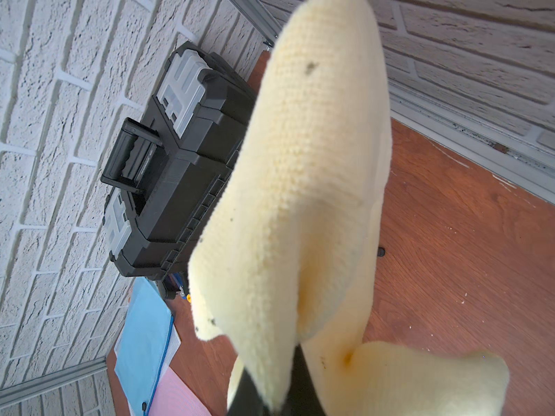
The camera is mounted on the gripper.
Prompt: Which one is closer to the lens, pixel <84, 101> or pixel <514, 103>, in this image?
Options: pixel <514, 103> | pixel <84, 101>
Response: pixel <514, 103>

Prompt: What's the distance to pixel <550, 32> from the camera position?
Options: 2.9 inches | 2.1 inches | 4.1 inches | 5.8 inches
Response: 5.8 inches

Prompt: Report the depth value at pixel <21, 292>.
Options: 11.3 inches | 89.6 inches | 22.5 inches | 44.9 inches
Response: 22.5 inches

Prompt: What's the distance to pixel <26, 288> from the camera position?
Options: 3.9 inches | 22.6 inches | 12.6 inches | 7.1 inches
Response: 22.6 inches

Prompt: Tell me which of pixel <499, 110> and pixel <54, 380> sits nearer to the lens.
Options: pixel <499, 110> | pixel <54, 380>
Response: pixel <499, 110>

